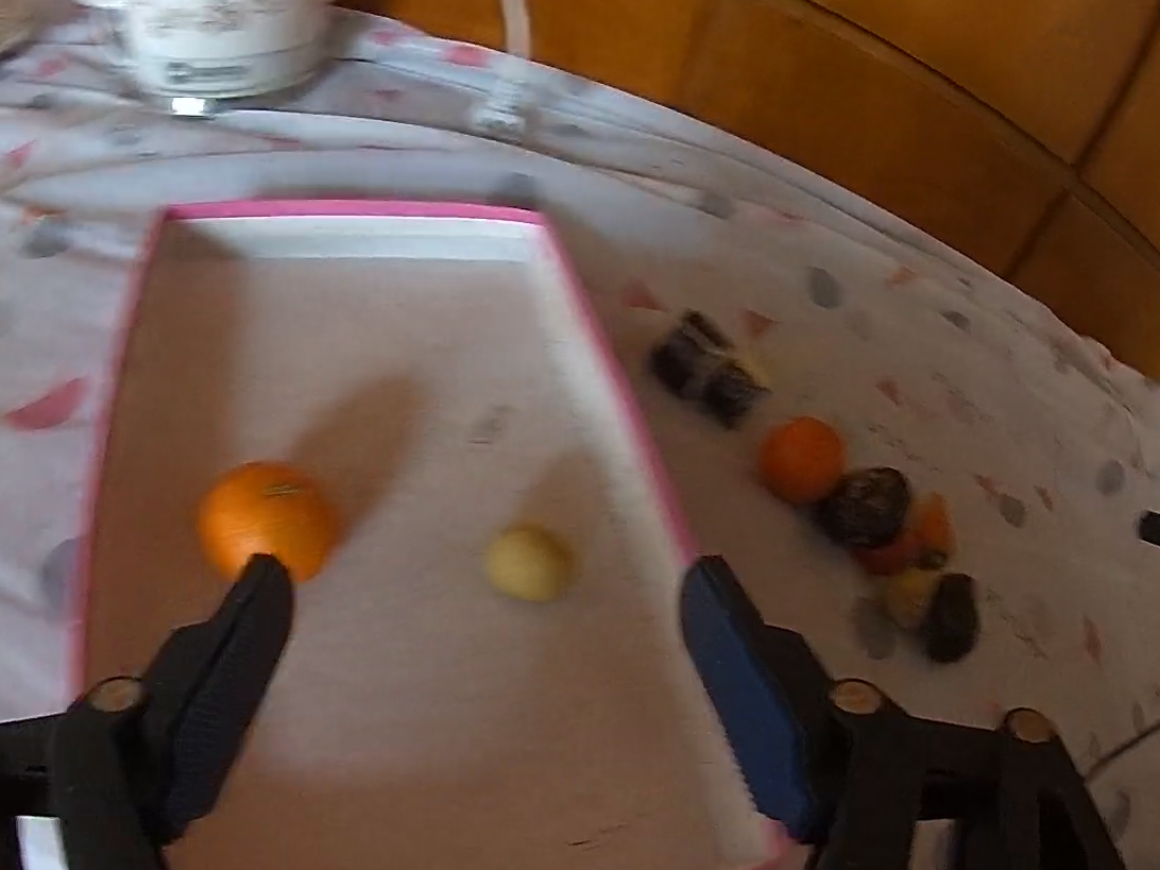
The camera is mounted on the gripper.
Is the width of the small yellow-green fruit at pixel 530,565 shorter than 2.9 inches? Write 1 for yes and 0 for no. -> 1
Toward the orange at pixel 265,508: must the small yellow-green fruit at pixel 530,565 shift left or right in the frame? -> left
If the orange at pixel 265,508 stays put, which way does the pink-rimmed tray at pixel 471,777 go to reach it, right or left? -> left
